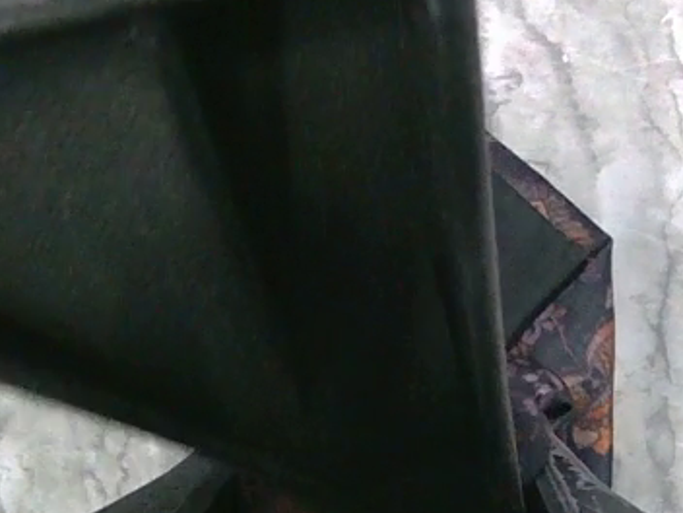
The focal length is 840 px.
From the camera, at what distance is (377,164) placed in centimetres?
7.3

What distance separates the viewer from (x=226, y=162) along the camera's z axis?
7.3 centimetres

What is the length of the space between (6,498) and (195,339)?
11.6cm

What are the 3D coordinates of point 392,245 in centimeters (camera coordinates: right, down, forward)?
(0.5, -0.1, 7.7)

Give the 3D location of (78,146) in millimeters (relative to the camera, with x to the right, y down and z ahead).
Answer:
(-21, -9, 71)

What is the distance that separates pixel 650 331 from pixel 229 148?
0.119 metres

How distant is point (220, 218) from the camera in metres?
0.074

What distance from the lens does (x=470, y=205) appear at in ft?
0.246

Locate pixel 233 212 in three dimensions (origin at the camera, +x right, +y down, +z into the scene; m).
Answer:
(-0.009, -0.004, 0.074)

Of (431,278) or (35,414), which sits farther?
(35,414)

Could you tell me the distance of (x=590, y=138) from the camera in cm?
17.7

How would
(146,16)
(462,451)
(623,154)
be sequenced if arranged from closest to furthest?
(146,16), (462,451), (623,154)

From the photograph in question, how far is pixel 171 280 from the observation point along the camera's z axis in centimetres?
7.7

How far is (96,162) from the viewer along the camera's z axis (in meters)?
0.071

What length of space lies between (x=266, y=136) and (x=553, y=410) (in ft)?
0.246

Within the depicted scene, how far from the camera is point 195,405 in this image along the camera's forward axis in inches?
3.36

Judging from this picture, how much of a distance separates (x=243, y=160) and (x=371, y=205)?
0.012 m

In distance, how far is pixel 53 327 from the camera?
0.079 metres

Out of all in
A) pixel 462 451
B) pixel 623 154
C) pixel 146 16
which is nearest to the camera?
pixel 146 16

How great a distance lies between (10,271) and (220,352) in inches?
0.77

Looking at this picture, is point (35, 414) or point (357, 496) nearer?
point (357, 496)

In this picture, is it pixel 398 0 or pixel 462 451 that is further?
pixel 462 451

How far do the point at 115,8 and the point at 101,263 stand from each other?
0.074ft
